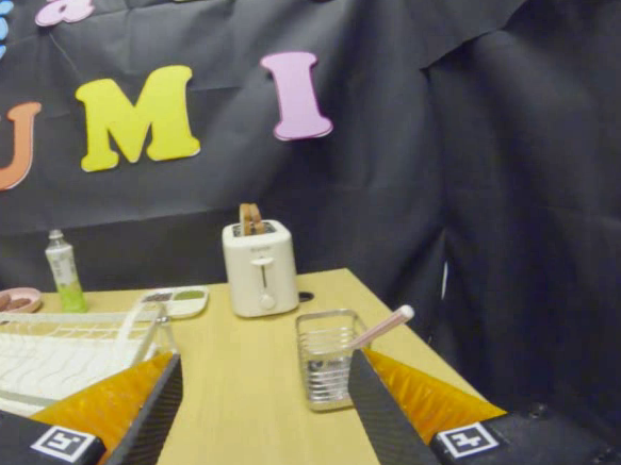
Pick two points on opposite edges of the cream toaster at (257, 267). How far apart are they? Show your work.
Actual size ~ 11.7 cm
Opposite edges: (226, 272), (294, 263)
Apparent size = sqrt((294 - 226)**2 + (272 - 263)**2) = 69 px
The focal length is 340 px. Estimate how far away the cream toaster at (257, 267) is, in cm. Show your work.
Distance = focal length * actual size / apparent size = 340 * 11.7 / 69 = 57.7 cm
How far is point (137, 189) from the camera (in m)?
0.860
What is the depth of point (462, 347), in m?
0.849
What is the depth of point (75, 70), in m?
0.792
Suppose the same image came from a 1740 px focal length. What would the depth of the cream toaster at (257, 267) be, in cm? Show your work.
Distance = focal length * actual size / apparent size = 1740 * 11.7 / 69 = 295.0 cm
